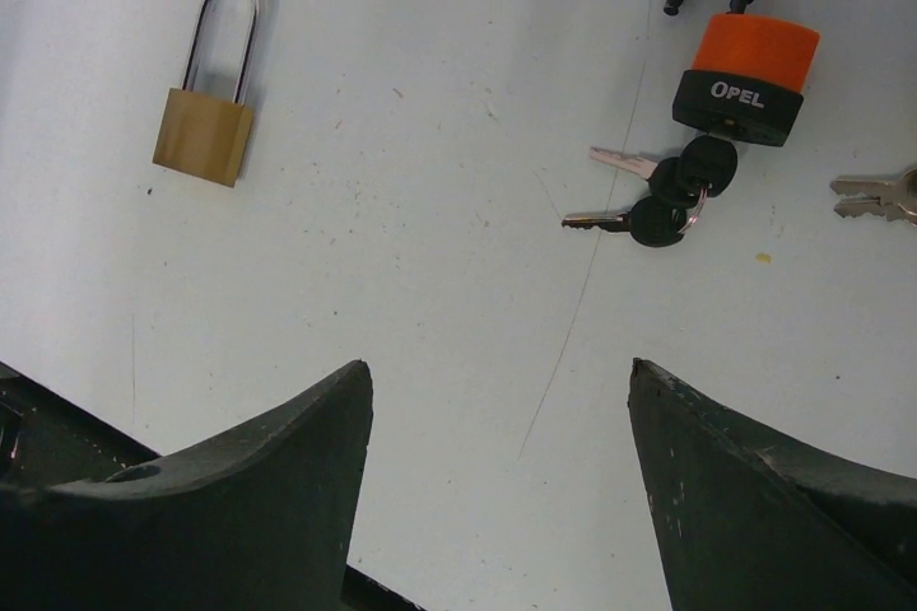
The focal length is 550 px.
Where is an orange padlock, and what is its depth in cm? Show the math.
Pixel: (739, 89)
Edge pixels: (694, 62), (799, 91)
Apparent size = sqrt((799 - 694)^2 + (91 - 62)^2) = 109 px
Actual size: about 4.1 cm
Distance from the camera = focal length * actual size / apparent size = 550 * 4.1 / 109 = 20.7 cm
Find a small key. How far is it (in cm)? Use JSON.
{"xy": [653, 222], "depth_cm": 23.3}
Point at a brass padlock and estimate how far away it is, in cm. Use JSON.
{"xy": [206, 121], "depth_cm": 29.9}
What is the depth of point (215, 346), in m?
0.316
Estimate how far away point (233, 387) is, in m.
0.313
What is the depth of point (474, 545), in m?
0.267
